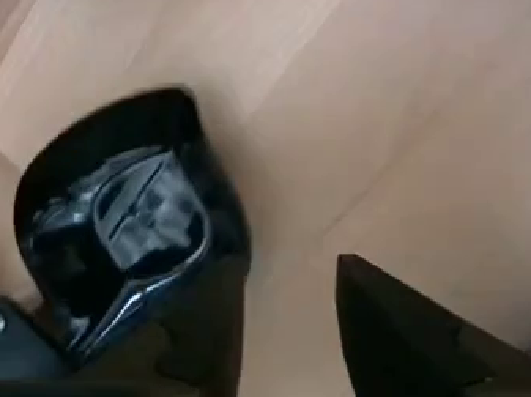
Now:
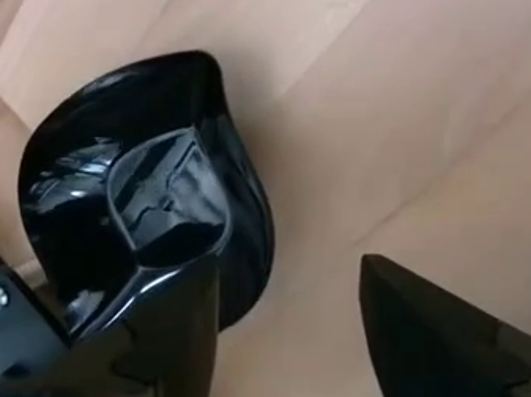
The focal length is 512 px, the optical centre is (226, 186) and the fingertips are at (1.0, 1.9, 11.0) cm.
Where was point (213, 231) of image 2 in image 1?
[193, 242]
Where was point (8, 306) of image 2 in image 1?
[5, 331]
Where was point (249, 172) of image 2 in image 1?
[226, 187]
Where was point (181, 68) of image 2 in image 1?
[161, 101]
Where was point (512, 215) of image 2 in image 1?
[438, 206]
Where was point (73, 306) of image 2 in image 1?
[73, 320]
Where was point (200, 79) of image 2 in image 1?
[178, 109]
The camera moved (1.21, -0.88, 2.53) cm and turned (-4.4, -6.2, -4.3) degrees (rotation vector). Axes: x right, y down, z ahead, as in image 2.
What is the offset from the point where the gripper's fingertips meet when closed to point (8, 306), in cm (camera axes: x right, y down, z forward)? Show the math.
Match in image 1: (5, 331)
Lens distortion: small
With the camera's turn undone = (5, 331) rotated by (4.4, 6.2, 4.3) degrees = (63, 271)
Disparity in x = 63 − 8 = 55 px
Pixels from centre = 63 − 226 = -163 px
Depth = (focal length × move right − pixels from centre × move ahead) / disparity = (512 × 1.21 − (-163) × 2.53) / 55 = (619.52 − (-412.39)) / 55 = 1031.91 / 55 = 18.8 cm
Right of the camera = (x − centre x) × depth / focal length = (8 − 226) × 18.8 / 512 = -8.0 cm
Down from the camera = (y − centre y) × depth / focal length = (306 − 186) × 18.8 / 512 = 4.4 cm
From the fingertips = (right, down, depth) − fingertips = (-8.0, 4.4, 18.8) − (1.0, 1.9, 11.0) = (-9.0, 2.5, 7.8) cm
Between the fingers? no
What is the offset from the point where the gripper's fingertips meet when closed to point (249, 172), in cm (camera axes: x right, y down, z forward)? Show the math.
Match in image 1: (226, 187)
Lens distortion: small
With the camera's turn undone = (226, 187) rotated by (4.4, 6.2, 4.3) degrees = (283, 150)
Disparity in x = 283 − 249 = 34 px
Pixels from centre = 283 − 226 = 57 px
Depth = (focal length × move right − pixels from centre × move ahead) / disparity = (512 × 1.21 − 57 × 2.53) / 34 = (619.52 − 144.21) / 34 = 475.31 / 34 = 14.0 cm
Right of the camera = (x − centre x) × depth / focal length = (249 − 226) × 14.0 / 512 = 0.6 cm
Down from the camera = (y − centre y) × depth / focal length = (172 − 186) × 14.0 / 512 = -0.4 cm
From the fingertips = (right, down, depth) − fingertips = (0.6, -0.4, 14.0) − (1.0, 1.9, 11.0) = (-0.4, -2.3, 3.0) cm
Between the fingers? no
